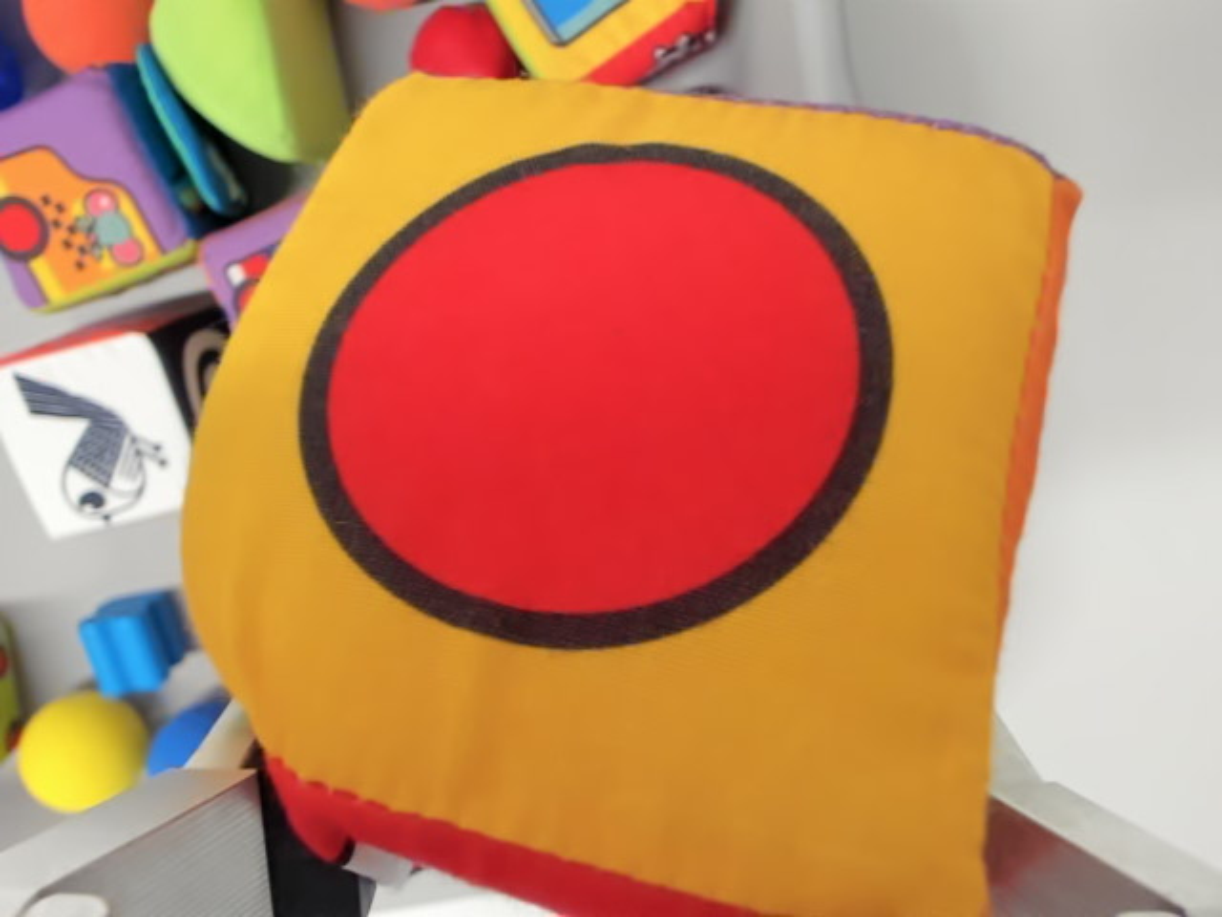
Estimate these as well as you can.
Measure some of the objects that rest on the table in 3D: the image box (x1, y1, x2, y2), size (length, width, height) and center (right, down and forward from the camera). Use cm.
blue plastic block: [80, 590, 189, 697]; [4.6, 4.0, 3.3]; [-24.5, 9.3, 51.4] cm
yellow ball: [17, 692, 149, 812]; [5.3, 4.7, 5.8]; [-27.2, 14.7, 51.9] cm

